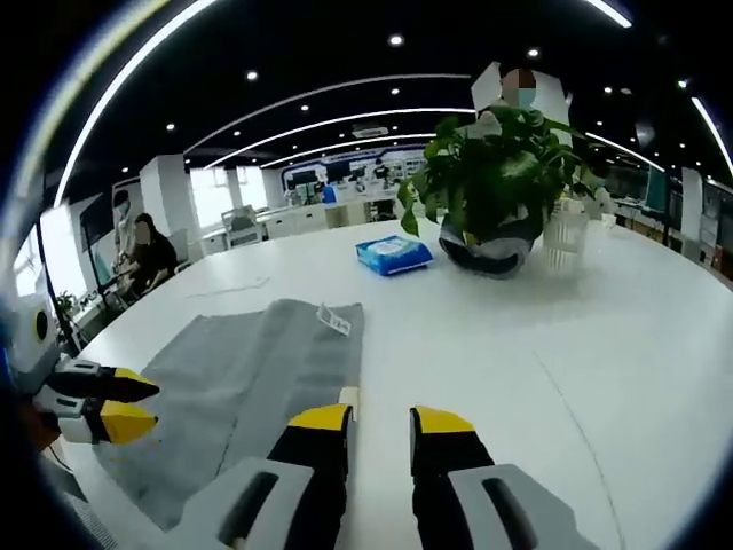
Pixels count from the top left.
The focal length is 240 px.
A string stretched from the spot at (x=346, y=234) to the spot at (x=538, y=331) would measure 73.5 centimetres.
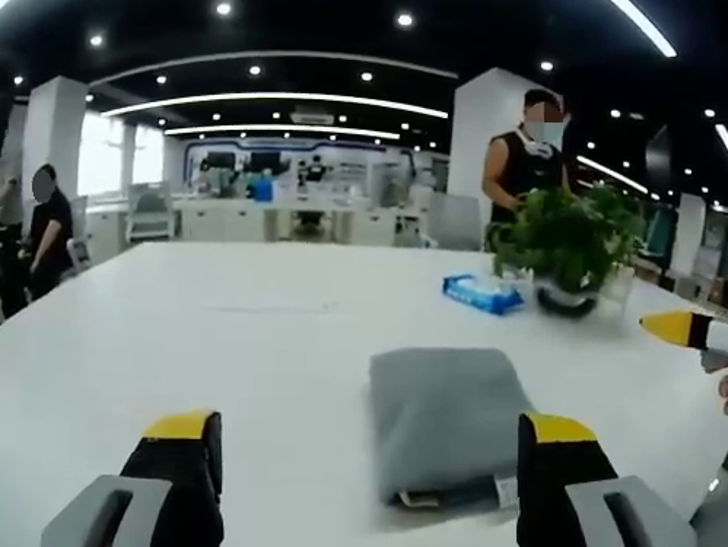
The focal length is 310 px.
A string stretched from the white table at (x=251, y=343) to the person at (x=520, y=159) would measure 157.4 centimetres.
